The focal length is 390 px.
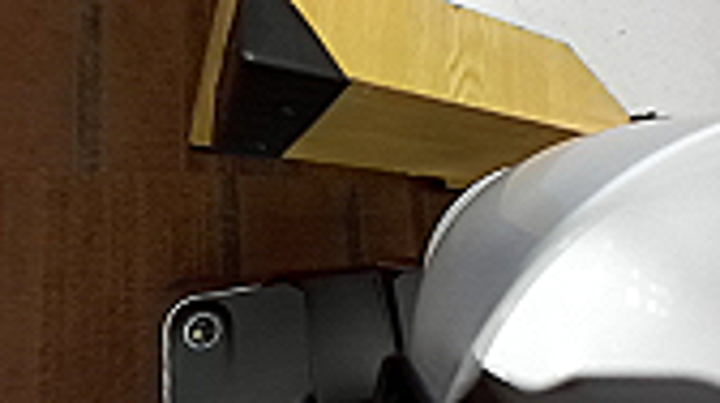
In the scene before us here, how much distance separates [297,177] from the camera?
1.012 metres

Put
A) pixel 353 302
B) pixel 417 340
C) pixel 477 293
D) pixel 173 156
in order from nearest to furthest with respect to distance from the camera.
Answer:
pixel 477 293
pixel 417 340
pixel 353 302
pixel 173 156

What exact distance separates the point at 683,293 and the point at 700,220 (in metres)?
0.029

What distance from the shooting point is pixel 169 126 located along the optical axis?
90.2cm

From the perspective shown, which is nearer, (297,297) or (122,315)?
(297,297)

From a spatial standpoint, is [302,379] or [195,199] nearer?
[302,379]

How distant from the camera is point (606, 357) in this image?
0.149 meters

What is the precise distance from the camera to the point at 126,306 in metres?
0.817

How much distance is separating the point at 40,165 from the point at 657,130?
1.008 m

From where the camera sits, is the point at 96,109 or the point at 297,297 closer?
the point at 297,297

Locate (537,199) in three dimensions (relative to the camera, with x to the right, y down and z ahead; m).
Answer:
(0.046, -0.001, 0.100)

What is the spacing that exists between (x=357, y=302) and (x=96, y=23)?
0.846 metres

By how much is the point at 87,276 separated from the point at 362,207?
2.115 ft

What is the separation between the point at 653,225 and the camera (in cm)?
14.0

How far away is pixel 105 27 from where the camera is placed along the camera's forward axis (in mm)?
879

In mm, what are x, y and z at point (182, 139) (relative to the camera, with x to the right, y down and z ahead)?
(-415, -146, 910)

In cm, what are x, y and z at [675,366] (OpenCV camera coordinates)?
(11.6, 6.1, 14.3)

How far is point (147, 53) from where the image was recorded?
907 mm

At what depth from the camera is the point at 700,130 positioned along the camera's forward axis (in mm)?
91

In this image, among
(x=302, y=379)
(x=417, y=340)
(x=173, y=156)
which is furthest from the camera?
(x=173, y=156)

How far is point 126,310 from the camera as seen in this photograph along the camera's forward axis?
32.12 inches

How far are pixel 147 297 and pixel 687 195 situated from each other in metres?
0.928

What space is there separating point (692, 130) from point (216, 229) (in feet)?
3.025
